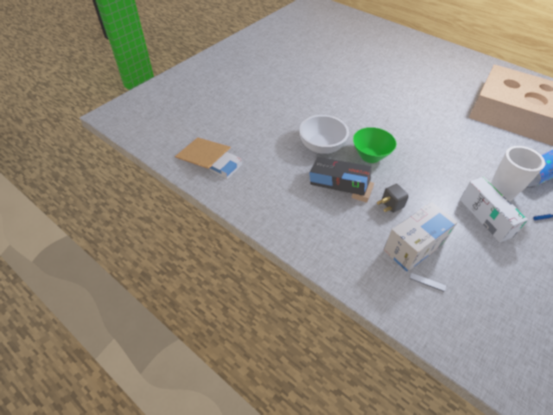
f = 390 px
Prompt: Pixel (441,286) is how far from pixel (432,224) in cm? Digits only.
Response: 10.8

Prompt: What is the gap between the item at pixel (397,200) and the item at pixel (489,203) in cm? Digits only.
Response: 12.3

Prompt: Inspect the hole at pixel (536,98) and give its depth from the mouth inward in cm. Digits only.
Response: 1.5

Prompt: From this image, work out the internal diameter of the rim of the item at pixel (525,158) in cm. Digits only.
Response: 6.0

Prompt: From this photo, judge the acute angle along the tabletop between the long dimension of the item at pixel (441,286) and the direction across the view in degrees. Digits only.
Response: 24

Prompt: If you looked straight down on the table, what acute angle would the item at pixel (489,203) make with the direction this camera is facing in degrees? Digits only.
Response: 24

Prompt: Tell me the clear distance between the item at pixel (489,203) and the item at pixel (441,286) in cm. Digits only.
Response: 16.0

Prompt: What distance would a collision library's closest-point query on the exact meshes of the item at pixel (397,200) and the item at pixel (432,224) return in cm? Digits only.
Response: 4.3

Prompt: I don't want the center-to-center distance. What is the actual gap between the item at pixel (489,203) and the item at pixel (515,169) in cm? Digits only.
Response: 2.3

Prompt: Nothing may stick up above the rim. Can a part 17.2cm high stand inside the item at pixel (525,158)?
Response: no

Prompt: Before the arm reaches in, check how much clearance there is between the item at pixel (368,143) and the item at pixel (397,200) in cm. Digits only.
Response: 7.5

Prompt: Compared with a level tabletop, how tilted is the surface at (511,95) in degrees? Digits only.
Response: 0

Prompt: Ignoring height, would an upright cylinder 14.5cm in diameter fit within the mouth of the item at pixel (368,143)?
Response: no

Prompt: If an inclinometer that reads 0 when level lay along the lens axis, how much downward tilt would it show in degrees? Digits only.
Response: 51

